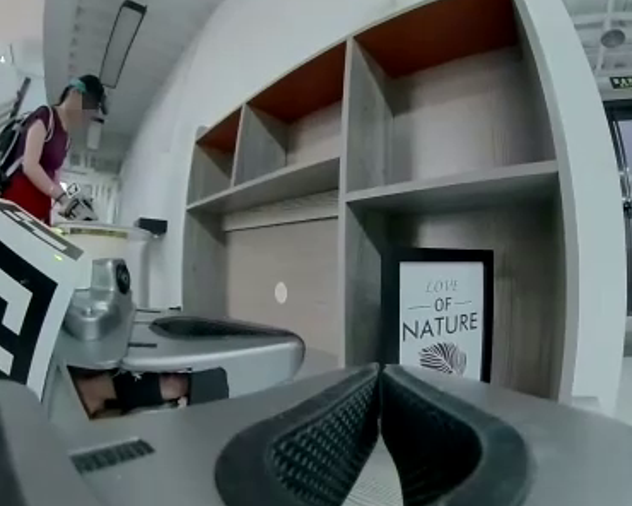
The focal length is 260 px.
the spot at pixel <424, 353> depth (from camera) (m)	0.28
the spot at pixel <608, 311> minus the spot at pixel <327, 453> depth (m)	0.15
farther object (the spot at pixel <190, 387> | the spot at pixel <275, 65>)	spot at pixel <275, 65>
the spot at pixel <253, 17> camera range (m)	1.04
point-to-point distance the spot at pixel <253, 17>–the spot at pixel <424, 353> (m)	1.57
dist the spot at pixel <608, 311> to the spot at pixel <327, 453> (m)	0.44
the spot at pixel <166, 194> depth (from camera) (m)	1.52
